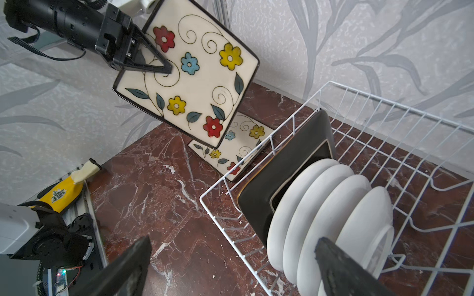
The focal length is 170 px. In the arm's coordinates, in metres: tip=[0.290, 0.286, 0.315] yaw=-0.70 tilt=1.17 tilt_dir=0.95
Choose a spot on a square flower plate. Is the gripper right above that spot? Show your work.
Square flower plate: at (193, 98)
Going straight down, the gripper lands at: (254, 276)
Offset right in the picture ≈ -0.087 m
Offset up in the picture ≈ 0.266 m
Picture right, in the arm's axes = (cos(yaw), sin(yaw)) = (cos(-0.70), sin(-0.70)) = (0.765, -0.644)
Picture up, in the arm's axes = (-sin(yaw), cos(yaw)) = (0.644, 0.765)
Move = offset right × picture right + offset up × picture up = -0.087 × (0.765, -0.644) + 0.266 × (0.644, 0.765) = (0.105, 0.260) m
Goal = tip + move = (0.290, 0.286) + (0.105, 0.260) = (0.395, 0.546) m
Length of the move = √(0.105² + 0.260²) = 0.280 m
Lined up (within 0.02 m)? 0.280 ≥ 0.02, so no
